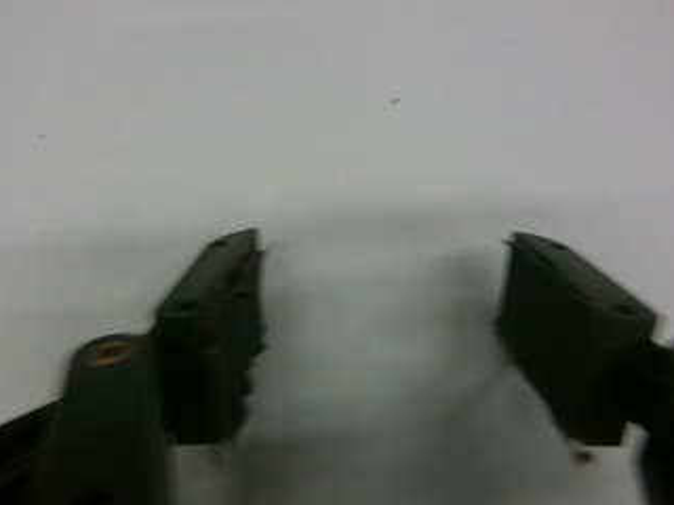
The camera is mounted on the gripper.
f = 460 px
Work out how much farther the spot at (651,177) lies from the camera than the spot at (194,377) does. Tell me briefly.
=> Around 6.9 centimeters deeper.
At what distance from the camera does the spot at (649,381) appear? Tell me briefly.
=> Roughly 6.8 centimeters.
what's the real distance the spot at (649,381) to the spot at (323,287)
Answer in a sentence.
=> That's roughly 8.0 centimeters.
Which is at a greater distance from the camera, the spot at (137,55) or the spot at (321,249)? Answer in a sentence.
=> I'd go with the spot at (137,55).
